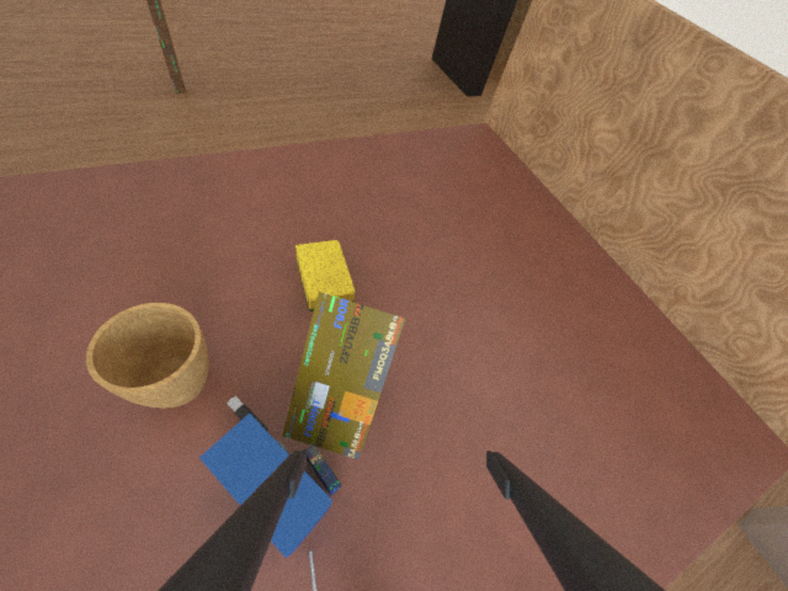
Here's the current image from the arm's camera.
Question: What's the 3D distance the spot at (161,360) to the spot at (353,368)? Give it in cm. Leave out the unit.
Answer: 24

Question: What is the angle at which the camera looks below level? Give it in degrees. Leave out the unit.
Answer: 55

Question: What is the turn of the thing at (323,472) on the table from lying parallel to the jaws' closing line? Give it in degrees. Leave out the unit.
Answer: 50

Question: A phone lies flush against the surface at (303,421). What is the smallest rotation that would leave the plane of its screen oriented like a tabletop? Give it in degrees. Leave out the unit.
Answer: 51

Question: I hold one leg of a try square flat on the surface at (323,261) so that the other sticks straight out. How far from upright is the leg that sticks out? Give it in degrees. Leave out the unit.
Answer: 0

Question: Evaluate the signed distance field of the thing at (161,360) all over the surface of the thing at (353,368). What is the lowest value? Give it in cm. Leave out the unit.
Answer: 10

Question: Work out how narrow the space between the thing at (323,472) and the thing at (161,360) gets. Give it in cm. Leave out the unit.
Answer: 14

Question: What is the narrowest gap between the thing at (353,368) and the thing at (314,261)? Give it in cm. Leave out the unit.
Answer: 6

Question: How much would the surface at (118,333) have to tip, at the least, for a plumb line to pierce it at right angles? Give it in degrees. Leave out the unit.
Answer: 87

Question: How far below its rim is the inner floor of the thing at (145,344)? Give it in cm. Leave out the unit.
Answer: 9

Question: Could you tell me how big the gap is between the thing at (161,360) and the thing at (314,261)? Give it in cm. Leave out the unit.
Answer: 14

